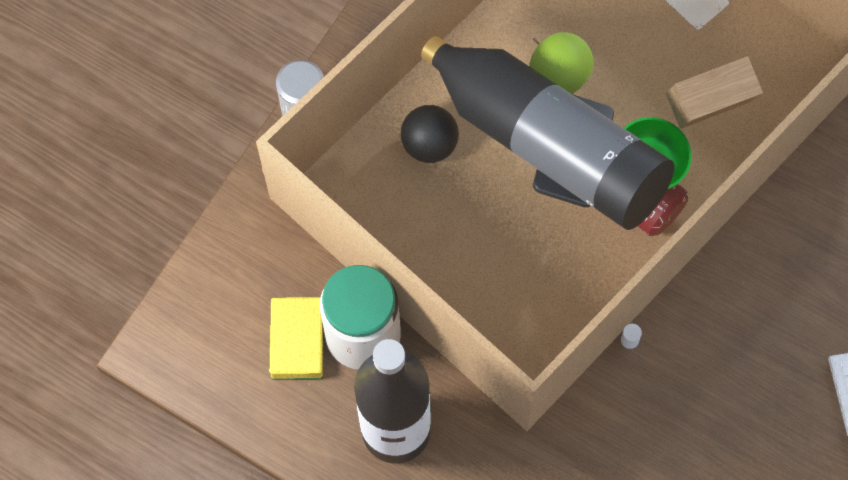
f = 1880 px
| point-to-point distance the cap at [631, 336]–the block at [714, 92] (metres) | 0.3 |
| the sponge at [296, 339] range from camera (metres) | 2.1 |
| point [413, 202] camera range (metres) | 2.2 |
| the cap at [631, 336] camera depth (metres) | 2.1 |
